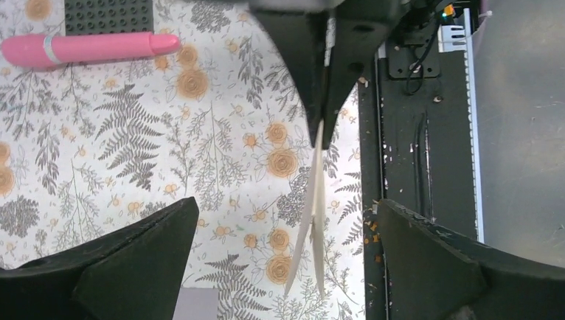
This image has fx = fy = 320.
Can you estimate how far the spot at pixel (423, 65) is from the spot at pixel (462, 96)?
A: 15 millimetres
B: 7 millimetres
C: 69 millimetres
D: 33 millimetres

C

I'm checking: the spot at pixel (423, 65) further than 200 millimetres from the camera?
A: Yes
B: No

A

What depth does the camera see the spot at pixel (254, 198) at?
A: 301 millimetres
B: 140 millimetres
C: 205 millimetres
D: 441 millimetres

D

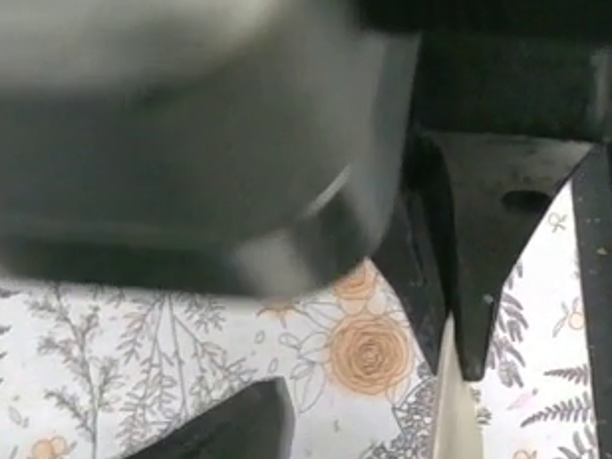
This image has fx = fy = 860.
Can you estimate how far the spot at pixel (62, 384) is from the spot at pixel (503, 338)?
A: 216 millimetres
B: 113 millimetres

A

I'm checking: the spot at pixel (557, 293) further than 170 millimetres from the camera?
A: No
B: Yes

B

What depth does the camera see the spot at pixel (547, 324) at?
A: 48 millimetres
B: 201 millimetres
C: 409 millimetres
D: 98 millimetres

C

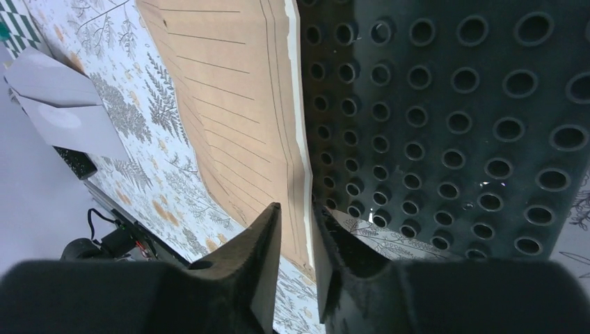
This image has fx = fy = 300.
Can you estimate how far the spot at pixel (461, 52) is from the spot at pixel (217, 133)?
A: 114 millimetres
B: 176 millimetres

B

I'm checking: the spot at pixel (293, 44) further than 70 millimetres from the camera?
A: Yes
B: No

A

What depth does the camera see the spot at pixel (209, 284) at?
A: 23 millimetres
B: 79 millimetres
C: 13 millimetres
D: 43 millimetres

D

